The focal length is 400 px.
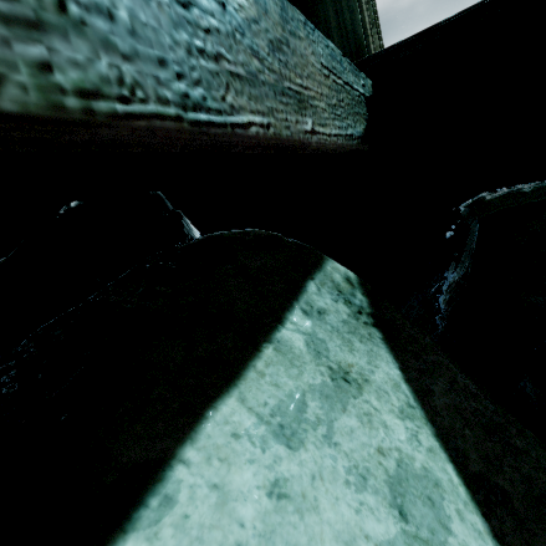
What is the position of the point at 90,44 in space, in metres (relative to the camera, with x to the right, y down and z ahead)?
(-0.30, -0.37, 0.66)

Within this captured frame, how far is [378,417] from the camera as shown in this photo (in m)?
1.45

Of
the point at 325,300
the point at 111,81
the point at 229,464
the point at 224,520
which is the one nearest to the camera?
the point at 111,81

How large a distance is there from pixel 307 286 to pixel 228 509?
1.21 metres

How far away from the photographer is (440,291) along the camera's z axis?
3.35 m

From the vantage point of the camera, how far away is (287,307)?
1.79 metres

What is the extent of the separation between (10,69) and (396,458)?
1.41 metres

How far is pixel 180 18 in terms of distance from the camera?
0.94 m

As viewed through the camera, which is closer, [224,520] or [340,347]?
[224,520]

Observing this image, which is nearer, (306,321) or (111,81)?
(111,81)

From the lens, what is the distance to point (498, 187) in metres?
4.60

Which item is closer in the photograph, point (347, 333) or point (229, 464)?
point (229, 464)

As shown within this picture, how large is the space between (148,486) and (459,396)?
4.56 ft

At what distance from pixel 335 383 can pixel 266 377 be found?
11.2 inches

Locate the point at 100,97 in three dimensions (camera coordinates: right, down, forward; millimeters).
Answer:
(-286, -286, 658)

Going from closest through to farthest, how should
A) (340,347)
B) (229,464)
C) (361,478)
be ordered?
(229,464) < (361,478) < (340,347)

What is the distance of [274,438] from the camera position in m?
1.16

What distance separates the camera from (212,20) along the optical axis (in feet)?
3.53

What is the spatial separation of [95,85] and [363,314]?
159 centimetres

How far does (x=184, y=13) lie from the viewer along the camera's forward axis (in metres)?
0.95

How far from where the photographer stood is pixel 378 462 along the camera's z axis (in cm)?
126

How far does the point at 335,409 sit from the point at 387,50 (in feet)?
12.4

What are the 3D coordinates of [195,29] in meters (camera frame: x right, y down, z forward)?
(-0.19, -0.58, 0.99)
